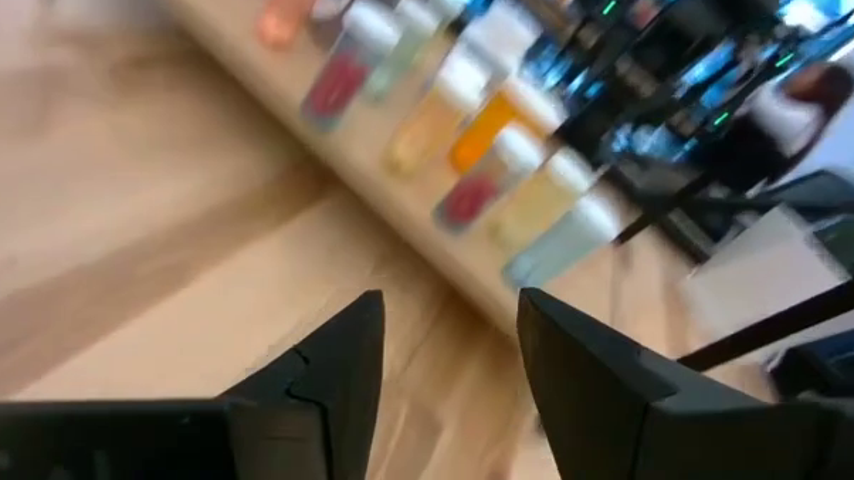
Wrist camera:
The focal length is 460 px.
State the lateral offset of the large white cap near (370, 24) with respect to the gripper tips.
left by 2.9 cm
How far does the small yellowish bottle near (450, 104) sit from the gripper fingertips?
about 15.1 cm
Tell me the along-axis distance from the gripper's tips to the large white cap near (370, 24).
about 14.3 cm
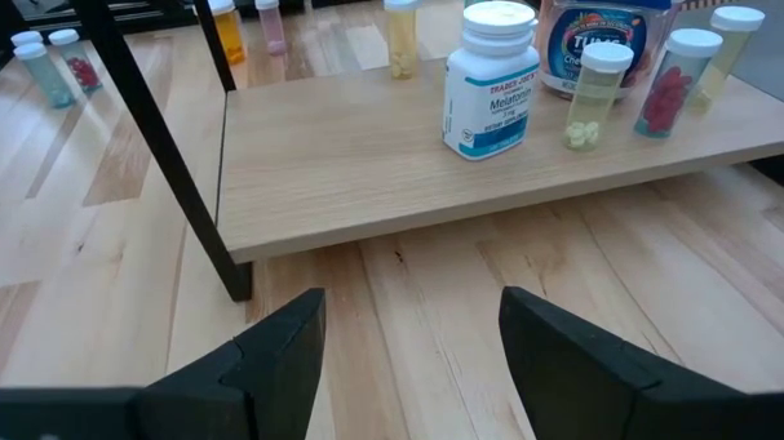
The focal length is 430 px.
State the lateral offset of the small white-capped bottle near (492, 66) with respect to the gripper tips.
right by 5.1 cm
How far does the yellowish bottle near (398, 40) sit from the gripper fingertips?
about 29.4 cm
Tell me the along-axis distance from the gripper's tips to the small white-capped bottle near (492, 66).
about 15.7 cm
